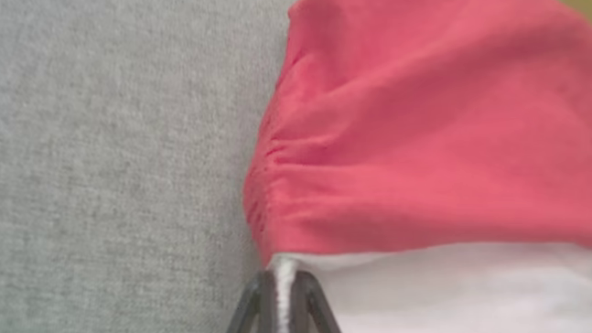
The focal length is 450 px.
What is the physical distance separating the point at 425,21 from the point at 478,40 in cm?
1.7

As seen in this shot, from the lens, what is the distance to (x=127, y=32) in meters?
0.158

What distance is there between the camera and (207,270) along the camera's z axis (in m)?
0.116

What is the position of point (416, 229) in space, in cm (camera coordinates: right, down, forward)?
(3.0, 1.5, 11.0)

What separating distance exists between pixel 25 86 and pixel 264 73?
82 mm

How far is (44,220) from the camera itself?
0.105 meters

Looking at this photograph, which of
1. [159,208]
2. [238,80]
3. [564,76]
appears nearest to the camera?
[159,208]

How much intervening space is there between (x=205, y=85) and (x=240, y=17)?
0.159 ft

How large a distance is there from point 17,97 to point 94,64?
2.7cm

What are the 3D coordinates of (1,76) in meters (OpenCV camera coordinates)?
(-0.081, -0.025, 0.124)

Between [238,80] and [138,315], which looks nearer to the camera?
[138,315]

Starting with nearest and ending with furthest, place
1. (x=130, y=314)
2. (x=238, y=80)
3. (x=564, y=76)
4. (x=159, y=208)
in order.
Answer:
1. (x=130, y=314)
2. (x=159, y=208)
3. (x=564, y=76)
4. (x=238, y=80)

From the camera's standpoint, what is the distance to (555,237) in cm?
12.2

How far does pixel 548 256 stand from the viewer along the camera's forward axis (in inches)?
4.99

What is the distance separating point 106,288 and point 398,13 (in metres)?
0.112

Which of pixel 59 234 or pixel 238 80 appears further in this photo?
pixel 238 80

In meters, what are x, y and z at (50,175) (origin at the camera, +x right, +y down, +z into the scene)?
(-0.062, 0.002, 0.113)

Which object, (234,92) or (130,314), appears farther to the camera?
(234,92)

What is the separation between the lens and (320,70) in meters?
0.142

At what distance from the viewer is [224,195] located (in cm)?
13.3

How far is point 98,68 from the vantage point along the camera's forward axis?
0.142 meters

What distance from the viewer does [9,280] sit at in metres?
0.094

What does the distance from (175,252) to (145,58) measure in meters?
0.071
